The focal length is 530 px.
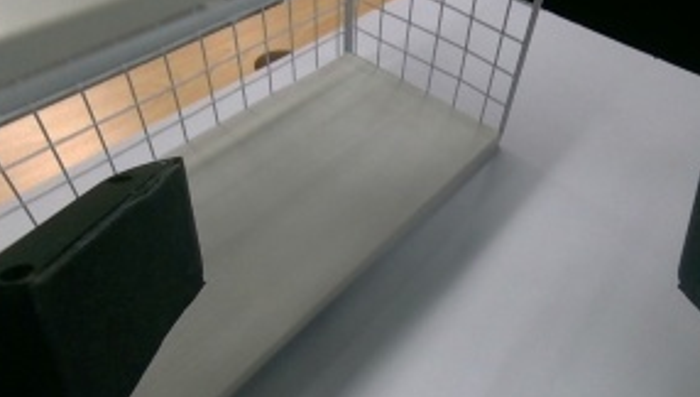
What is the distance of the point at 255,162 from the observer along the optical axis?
1.172 ft

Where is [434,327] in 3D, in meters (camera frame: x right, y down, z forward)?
(0.048, 0.072, 0.294)

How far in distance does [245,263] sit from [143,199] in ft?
0.745

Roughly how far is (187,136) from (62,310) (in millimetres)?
332

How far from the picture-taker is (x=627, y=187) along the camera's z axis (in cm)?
37.1

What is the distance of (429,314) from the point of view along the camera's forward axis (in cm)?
29.9

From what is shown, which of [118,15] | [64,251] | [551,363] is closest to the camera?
[64,251]

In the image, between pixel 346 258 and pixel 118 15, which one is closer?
pixel 118 15

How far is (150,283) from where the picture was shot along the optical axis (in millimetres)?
82

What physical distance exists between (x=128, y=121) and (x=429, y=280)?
255 mm

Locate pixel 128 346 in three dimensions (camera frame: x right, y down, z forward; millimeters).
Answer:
(-30, 20, 77)

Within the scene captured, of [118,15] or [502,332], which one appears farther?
[502,332]

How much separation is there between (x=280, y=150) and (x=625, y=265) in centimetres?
23.9

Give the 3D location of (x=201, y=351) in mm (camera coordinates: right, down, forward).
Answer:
(-71, 74, 267)

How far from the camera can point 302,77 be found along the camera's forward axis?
438 millimetres

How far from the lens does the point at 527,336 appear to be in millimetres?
290

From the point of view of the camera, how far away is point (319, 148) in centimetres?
36.8

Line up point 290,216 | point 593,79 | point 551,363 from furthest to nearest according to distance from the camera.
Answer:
point 593,79 > point 290,216 > point 551,363

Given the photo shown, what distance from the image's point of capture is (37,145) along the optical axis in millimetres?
392

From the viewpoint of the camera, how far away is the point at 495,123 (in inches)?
16.35

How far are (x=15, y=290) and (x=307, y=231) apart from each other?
259mm

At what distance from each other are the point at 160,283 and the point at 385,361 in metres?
0.214

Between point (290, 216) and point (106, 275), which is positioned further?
point (290, 216)
